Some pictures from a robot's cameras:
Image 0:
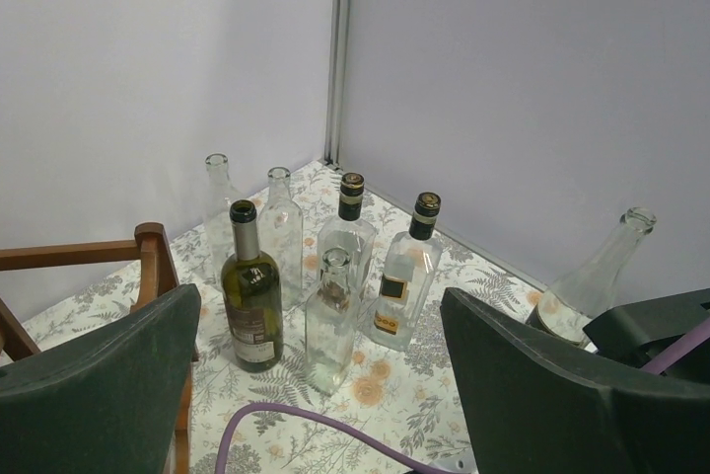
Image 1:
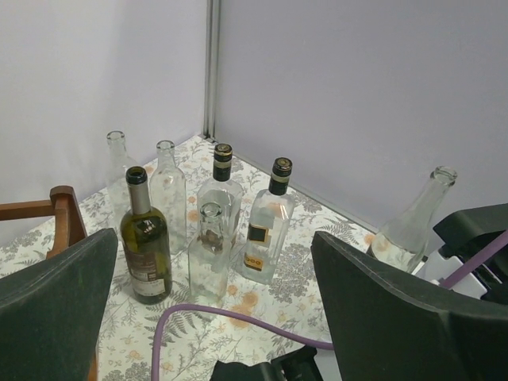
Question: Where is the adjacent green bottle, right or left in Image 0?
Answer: left

